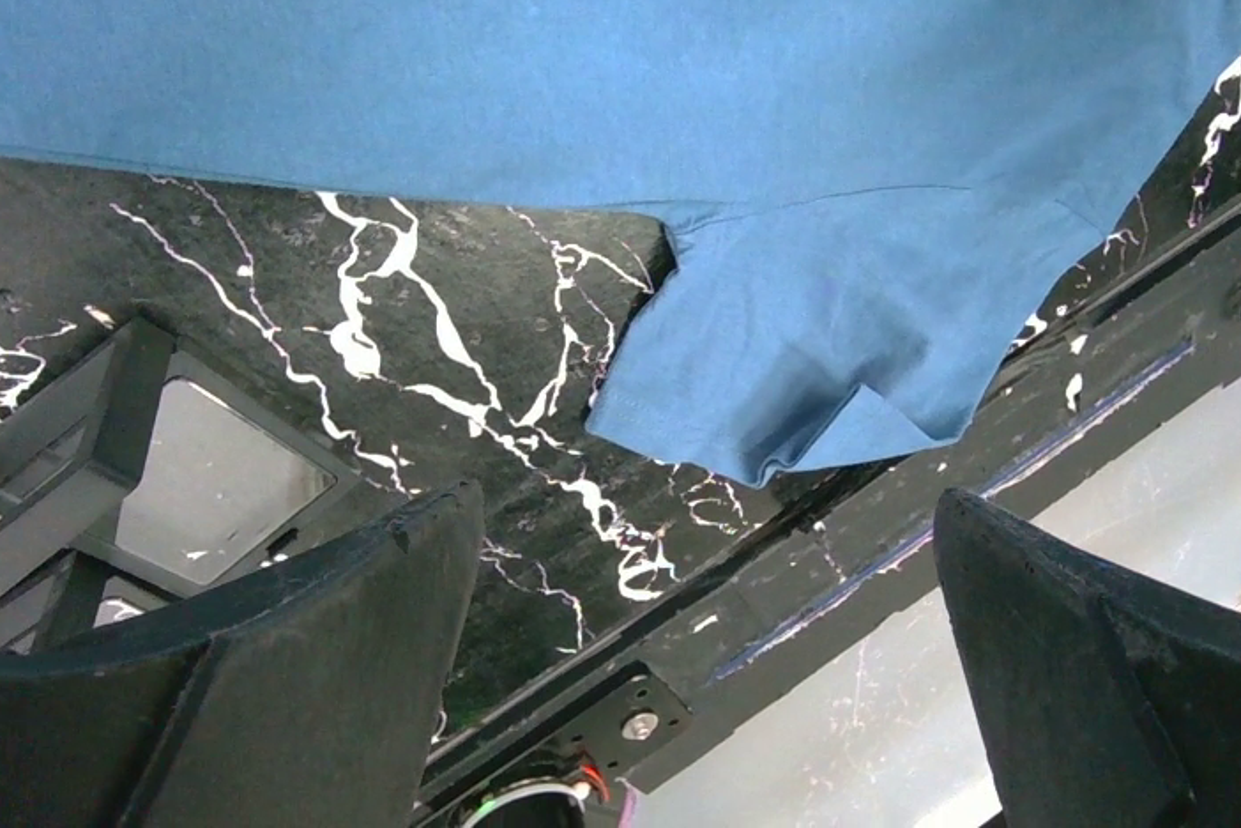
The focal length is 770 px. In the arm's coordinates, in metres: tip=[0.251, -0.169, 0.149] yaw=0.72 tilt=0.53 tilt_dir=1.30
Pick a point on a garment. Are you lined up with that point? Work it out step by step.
Garment: at (883, 138)
Spot straight below the gripper: (531, 258)
Offset right in the image ≈ 0.127 m
Offset up in the image ≈ 0.027 m
Image right, in the arm's axes = (cos(yaw), sin(yaw)) = (cos(0.72), sin(0.72)) = (0.752, 0.659)
Image up, in the arm's axes = (-sin(yaw), cos(yaw)) = (-0.659, 0.752)
Move = offset right × image right + offset up × image up = 0.127 × (0.752, 0.659) + 0.027 × (-0.659, 0.752) = (0.078, 0.104) m
Goal = tip + move = (0.251, -0.169) + (0.078, 0.104) = (0.329, -0.065) m
Distance to move = √(0.078² + 0.104²) = 0.130 m
Lined up (within 0.02 m)? 0.130 ≥ 0.02, so no
